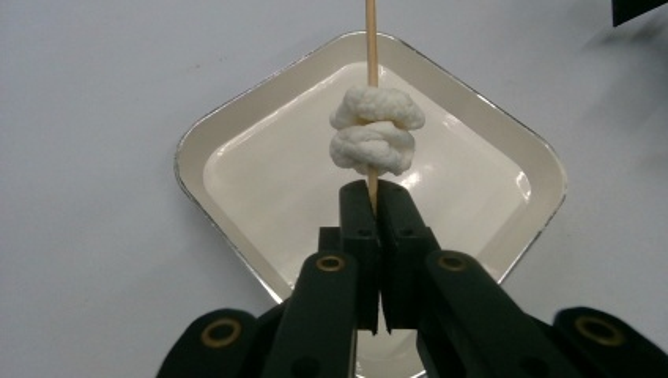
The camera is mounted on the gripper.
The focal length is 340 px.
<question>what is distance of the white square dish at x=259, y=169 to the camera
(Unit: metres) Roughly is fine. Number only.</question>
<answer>0.18</answer>
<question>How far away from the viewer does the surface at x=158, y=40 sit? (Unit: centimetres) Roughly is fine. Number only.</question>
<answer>22</answer>
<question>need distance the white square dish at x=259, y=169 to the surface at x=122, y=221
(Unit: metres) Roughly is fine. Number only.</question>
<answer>0.07</answer>
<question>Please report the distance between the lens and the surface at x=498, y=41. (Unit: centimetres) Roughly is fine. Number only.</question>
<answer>24</answer>
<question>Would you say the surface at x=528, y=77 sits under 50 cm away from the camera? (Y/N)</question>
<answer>Y</answer>
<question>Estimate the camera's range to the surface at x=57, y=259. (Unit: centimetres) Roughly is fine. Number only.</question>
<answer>15</answer>
